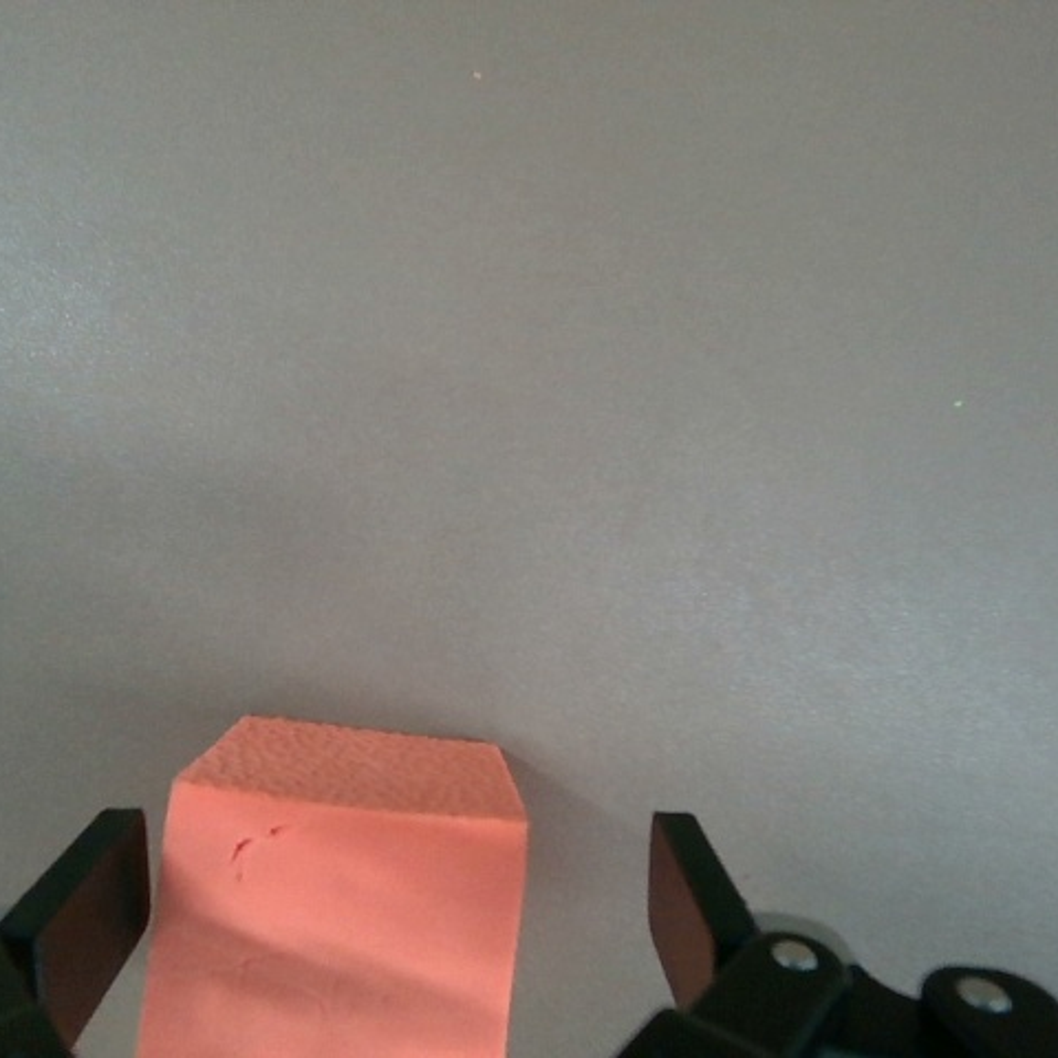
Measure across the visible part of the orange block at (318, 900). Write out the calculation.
Real size ≈ 5.5 cm
Endpoints: (160, 882), (519, 923)
Apparent size = √((519 - 160)² + (923 - 882)²) = 361 px
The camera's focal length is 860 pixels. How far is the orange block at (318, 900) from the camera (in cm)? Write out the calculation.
Distance from the camera = focal length · real size / apparent size = 860 · 5.5 / 361 = 13.1 cm
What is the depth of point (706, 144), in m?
0.199
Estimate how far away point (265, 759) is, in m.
0.154
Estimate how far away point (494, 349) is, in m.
0.197
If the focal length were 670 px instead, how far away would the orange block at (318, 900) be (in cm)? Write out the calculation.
Distance from the camera = focal length · real size / apparent size = 670 · 5.5 / 361 = 10.2 cm
